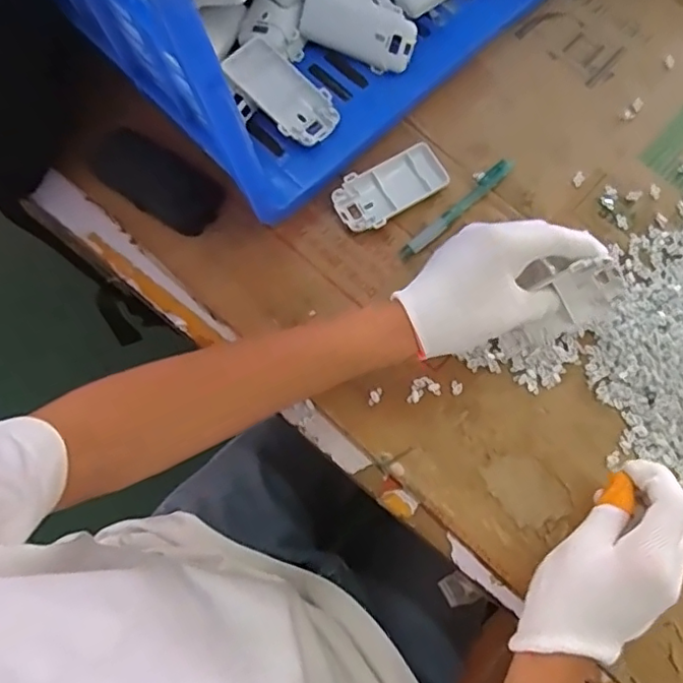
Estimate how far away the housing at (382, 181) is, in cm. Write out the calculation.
Opposite edges: (338, 216), (436, 156)
Actual span across the view ≈ 9.9 cm
Apparent span = √((436 - 338)² + (216 - 156)²) = 115 px
Focal length ≈ 590 px
Distance from the camera = focal length · actual span / apparent span = 590 · 9.9 / 115 = 50.8 cm
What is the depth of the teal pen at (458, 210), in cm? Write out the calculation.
Opposite edges: (403, 258), (509, 162)
Actual span across the view ≈ 12.4 cm
Apparent span = √((509 - 403)² + (258 - 162)²) = 143 px
Distance from the camera = focal length · actual span / apparent span = 590 · 12.4 / 143 = 51.2 cm
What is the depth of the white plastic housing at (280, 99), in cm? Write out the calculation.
Opposite edges: (239, 47), (328, 136)
Actual span across the view ≈ 10.4 cm
Apparent span = √((328 - 239)² + (136 - 47)²) = 126 px
Distance from the camera = focal length · actual span / apparent span = 590 · 10.4 / 126 = 48.7 cm
